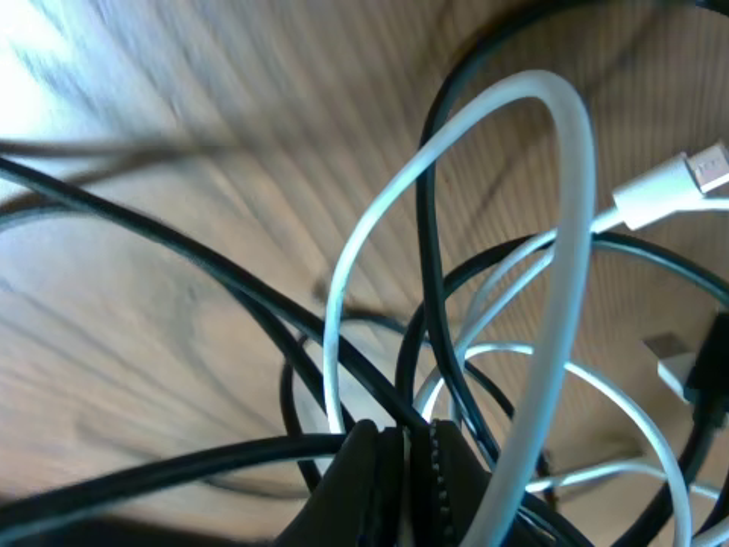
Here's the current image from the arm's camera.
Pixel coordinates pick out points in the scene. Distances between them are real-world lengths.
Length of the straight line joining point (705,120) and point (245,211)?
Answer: 0.158 m
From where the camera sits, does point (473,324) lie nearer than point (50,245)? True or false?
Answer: false
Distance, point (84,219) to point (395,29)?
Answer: 0.100 m
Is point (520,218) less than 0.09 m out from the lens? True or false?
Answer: false
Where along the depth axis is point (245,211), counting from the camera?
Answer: 0.153 m
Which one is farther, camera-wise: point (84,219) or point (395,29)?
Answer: point (84,219)
